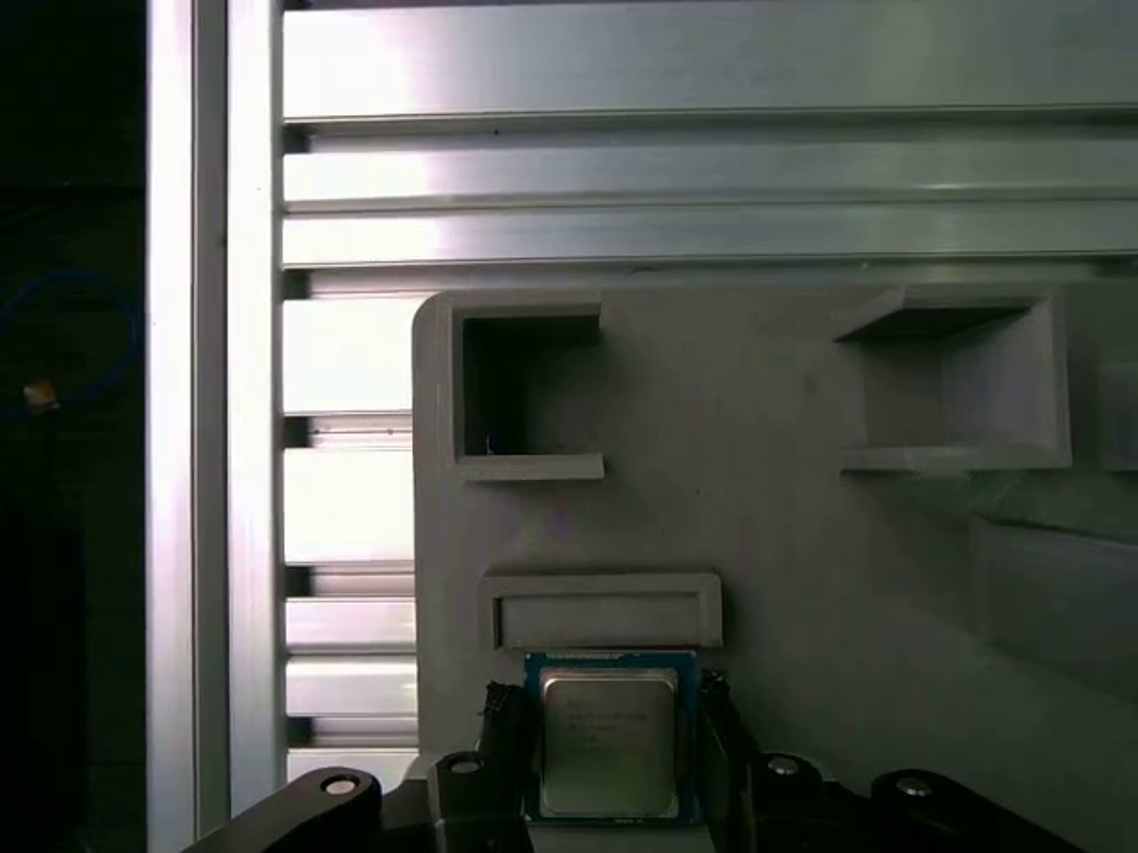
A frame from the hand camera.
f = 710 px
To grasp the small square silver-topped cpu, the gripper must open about 3 centimeters.
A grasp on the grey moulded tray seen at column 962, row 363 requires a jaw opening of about 5 centimeters.
